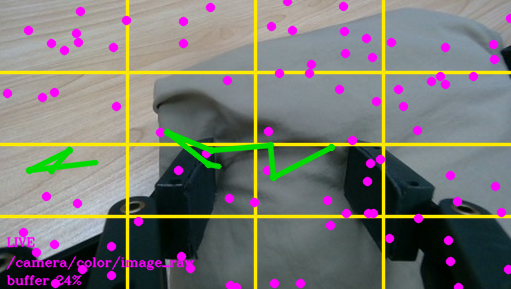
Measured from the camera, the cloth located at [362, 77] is 0.128 meters away.
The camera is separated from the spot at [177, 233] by 0.072 meters.
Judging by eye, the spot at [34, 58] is 0.174 meters from the camera.
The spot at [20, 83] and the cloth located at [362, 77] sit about 0.202 meters from each other.
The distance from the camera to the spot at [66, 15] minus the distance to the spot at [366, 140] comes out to 0.087 meters.
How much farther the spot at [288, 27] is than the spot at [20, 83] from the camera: 0.054 meters.
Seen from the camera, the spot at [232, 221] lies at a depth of 0.098 meters.
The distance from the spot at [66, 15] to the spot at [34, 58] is 0.049 meters.
